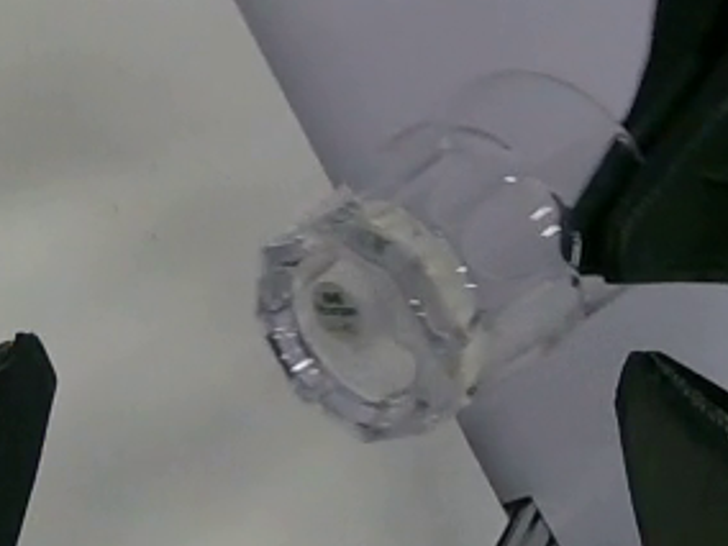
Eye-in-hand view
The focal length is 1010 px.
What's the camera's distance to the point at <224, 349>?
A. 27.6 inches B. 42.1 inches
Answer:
A
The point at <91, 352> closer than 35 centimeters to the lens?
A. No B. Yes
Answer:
A
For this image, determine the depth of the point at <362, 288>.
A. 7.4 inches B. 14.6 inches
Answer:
A
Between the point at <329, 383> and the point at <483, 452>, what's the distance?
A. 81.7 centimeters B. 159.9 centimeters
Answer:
A
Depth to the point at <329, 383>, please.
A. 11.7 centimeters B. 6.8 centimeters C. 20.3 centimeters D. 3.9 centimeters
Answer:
C
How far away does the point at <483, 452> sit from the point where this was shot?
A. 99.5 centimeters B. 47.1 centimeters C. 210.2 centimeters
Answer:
A
